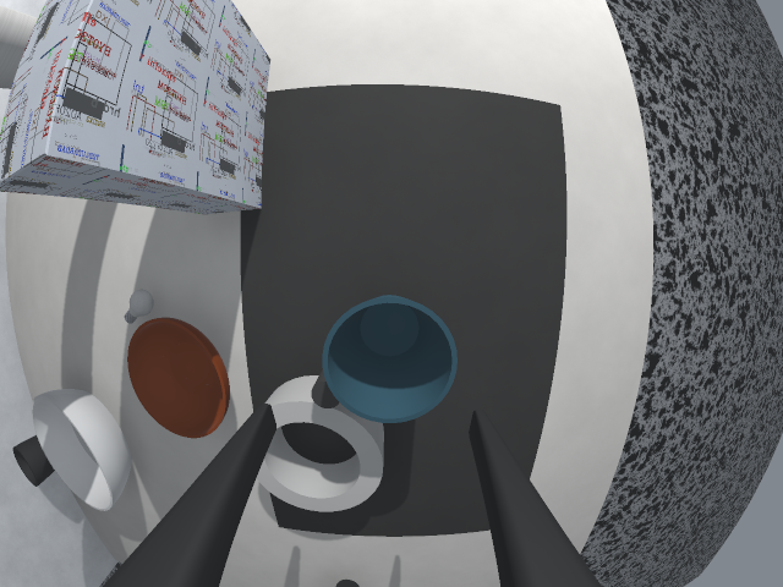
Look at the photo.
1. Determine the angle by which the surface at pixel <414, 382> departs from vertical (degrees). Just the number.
8
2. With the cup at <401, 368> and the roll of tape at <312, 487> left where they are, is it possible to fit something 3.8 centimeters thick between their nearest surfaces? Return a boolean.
False
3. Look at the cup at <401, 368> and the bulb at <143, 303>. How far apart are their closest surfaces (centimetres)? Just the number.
18.8
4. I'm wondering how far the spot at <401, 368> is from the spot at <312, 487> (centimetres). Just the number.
13.3
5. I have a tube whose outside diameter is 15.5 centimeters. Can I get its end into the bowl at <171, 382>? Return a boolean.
False
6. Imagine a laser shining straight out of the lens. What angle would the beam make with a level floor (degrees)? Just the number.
82
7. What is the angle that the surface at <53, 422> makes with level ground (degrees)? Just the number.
75
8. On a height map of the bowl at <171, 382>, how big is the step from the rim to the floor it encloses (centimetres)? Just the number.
3.3
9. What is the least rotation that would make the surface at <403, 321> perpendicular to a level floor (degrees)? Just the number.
90
